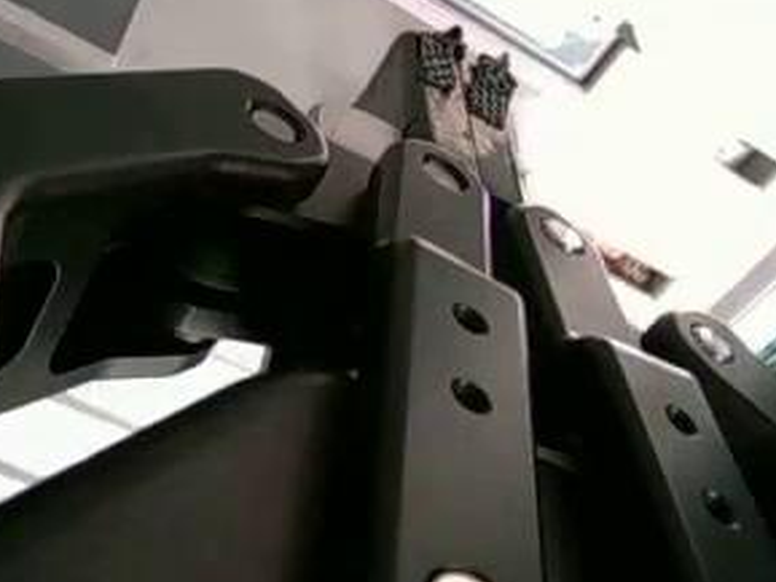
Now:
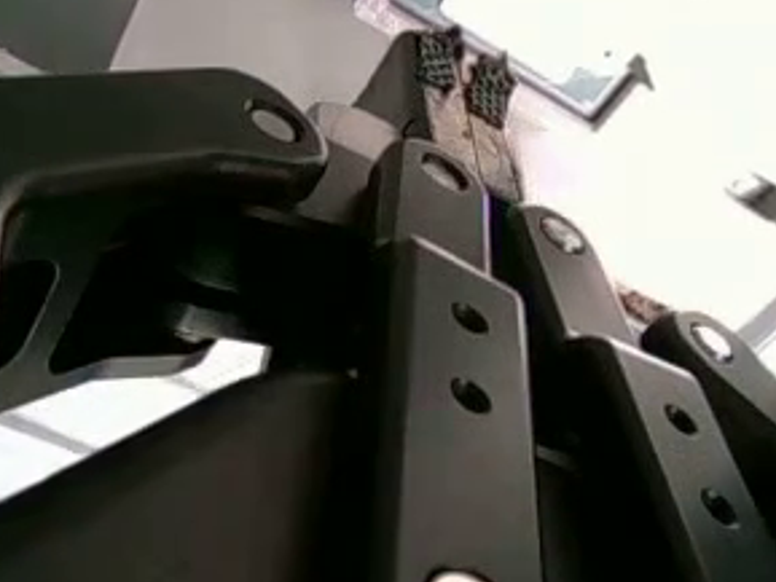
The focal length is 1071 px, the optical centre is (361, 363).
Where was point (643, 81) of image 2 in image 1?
[630, 46]
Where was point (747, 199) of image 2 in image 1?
[733, 165]
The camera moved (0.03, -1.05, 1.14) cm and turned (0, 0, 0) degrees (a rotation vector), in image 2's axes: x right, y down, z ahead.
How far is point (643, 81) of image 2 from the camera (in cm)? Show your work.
In image 1: (630, 46)
Lens distortion: small
With the camera's turn undone = (630, 46) rotated by (0, 0, 0) degrees = (630, 46)
Parallax in y = 46 - 81 = -35 px
Pixels from centre = 46 - 363 = -317 px
Depth = (focal length × move down - pixels from centre × move ahead) / parallax = (1071 × (-1.05) - (-317) × 1.14) / (-35) = (-1124.55 - (-361.38)) / (-35) = -763.17 / (-35) = 21.8 cm
